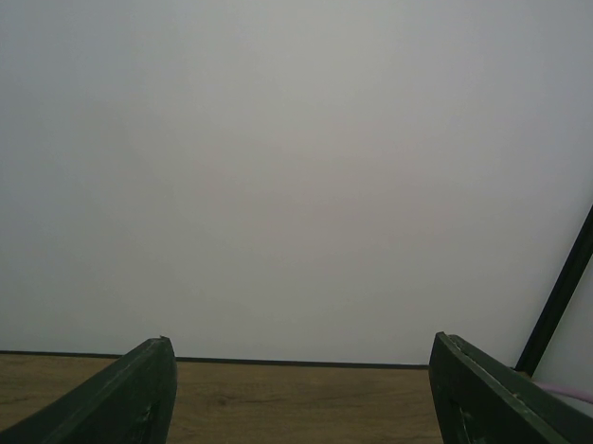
- So how far away from us is point (197, 208) in this picture? Answer in centimetres. Answer in JSON.
- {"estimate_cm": 60.0}
- What distance separates point (16, 262) from the camera? Answer in centimetres. Answer in JSON.
- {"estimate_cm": 56.1}
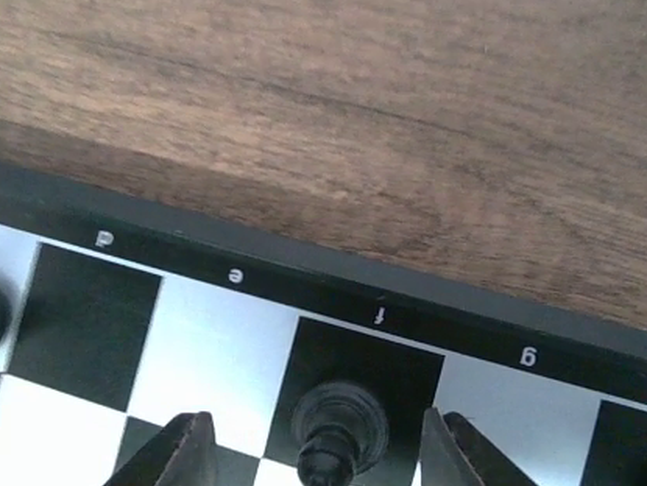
- So how far away from us is point (122, 55) in this picture? Answer in centimetres. Answer in JSON.
- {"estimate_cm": 15.7}
- What distance separates point (431, 179) from the camera? Answer in centimetres. Answer in JSON.
- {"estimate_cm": 14.6}
